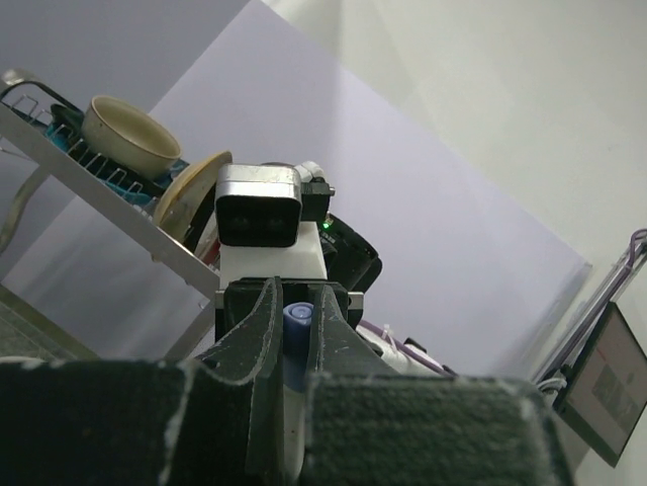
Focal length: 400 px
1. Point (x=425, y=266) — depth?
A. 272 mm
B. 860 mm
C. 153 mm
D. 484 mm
B
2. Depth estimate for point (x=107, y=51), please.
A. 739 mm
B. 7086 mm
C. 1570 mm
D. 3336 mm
A
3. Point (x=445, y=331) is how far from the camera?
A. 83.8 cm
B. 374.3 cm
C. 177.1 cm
A
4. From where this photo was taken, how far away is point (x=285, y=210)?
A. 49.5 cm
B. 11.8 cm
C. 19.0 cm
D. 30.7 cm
C
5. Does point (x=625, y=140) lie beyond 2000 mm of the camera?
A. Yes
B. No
B
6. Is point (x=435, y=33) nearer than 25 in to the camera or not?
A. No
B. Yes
A
